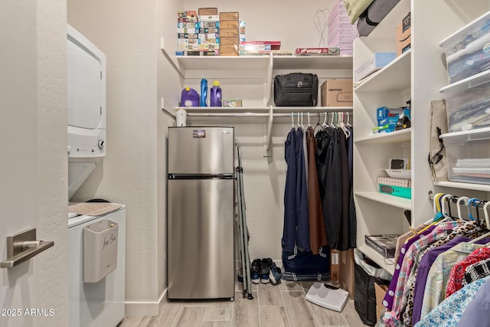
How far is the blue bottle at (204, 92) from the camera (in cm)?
228.7
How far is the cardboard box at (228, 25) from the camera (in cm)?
227.5
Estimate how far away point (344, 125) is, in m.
2.029
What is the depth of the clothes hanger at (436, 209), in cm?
116.8
